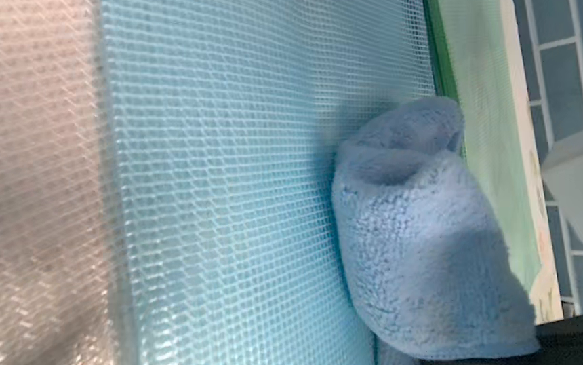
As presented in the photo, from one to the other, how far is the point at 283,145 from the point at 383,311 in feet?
0.238

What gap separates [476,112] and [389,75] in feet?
0.524

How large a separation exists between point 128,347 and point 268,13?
0.116 m

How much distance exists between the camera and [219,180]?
140 mm

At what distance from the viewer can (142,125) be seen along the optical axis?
4.58 inches

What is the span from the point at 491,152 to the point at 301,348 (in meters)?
0.305

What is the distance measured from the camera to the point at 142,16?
0.118 metres

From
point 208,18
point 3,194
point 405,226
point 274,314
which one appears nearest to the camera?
point 3,194

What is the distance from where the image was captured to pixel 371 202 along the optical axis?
181 mm

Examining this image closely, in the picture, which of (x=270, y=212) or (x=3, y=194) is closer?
(x=3, y=194)

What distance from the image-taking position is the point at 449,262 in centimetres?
19.3

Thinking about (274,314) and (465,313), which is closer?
(274,314)

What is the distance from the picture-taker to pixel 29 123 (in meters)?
0.091

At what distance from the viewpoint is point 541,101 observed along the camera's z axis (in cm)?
65.9

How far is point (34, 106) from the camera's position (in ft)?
0.302

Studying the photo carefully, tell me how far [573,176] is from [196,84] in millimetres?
120

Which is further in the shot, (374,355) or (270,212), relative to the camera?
(374,355)

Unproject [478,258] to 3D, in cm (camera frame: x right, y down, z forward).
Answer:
(6.8, 2.6, 19.6)

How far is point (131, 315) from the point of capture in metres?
0.112

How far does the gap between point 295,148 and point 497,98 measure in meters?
0.337

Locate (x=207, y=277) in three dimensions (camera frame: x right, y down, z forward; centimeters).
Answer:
(-2.6, 2.6, 13.4)

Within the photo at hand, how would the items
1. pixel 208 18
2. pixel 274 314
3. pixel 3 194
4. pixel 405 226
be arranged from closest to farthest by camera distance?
pixel 3 194, pixel 208 18, pixel 274 314, pixel 405 226

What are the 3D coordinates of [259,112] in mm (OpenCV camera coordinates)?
(-13, -23, 158)
